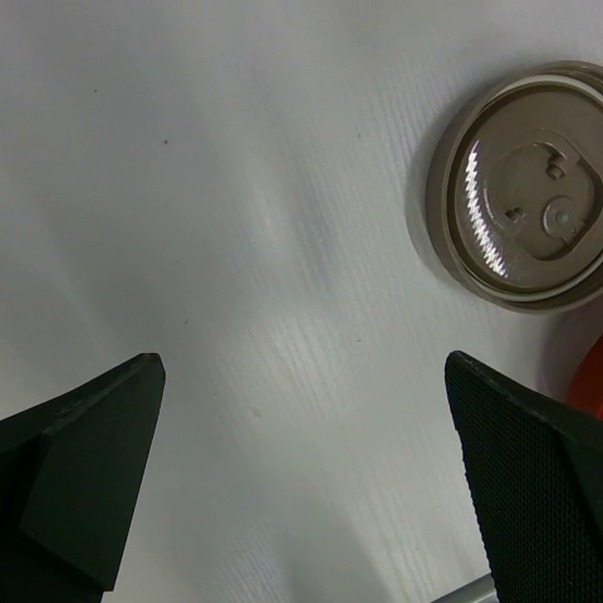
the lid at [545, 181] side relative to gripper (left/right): Right.
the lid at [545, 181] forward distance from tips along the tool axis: 11.8 cm.
